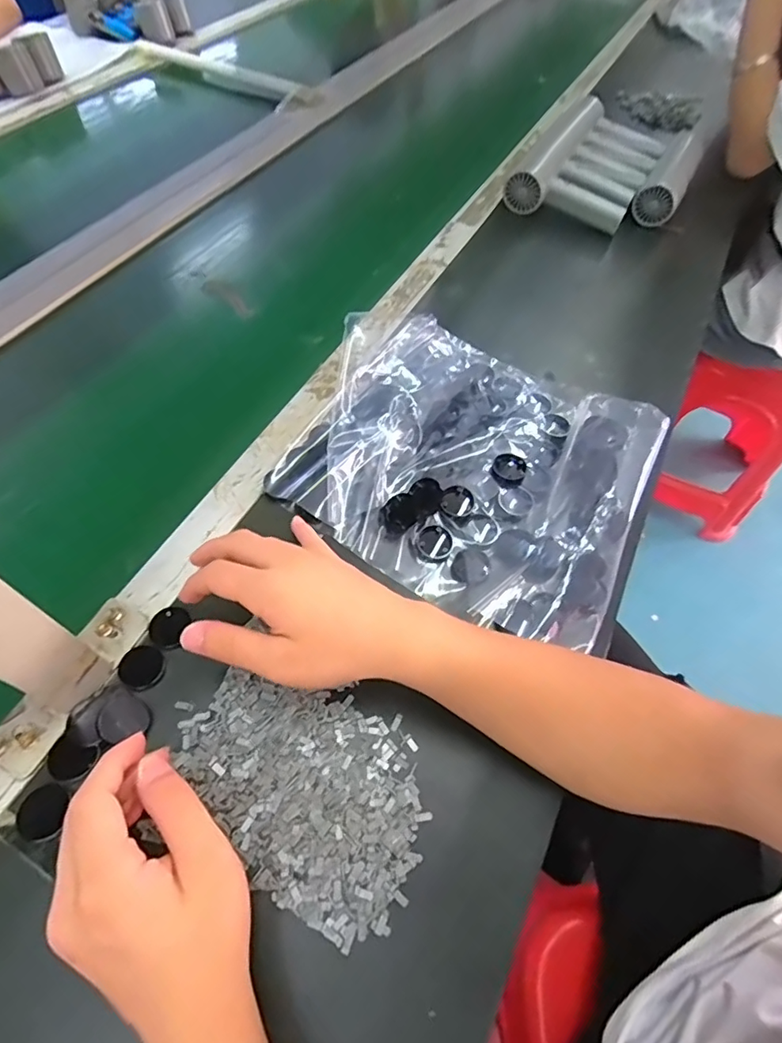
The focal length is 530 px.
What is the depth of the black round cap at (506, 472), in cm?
47.7
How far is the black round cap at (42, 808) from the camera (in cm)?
31.7
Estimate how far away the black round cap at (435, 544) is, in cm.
44.0
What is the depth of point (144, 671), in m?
0.37
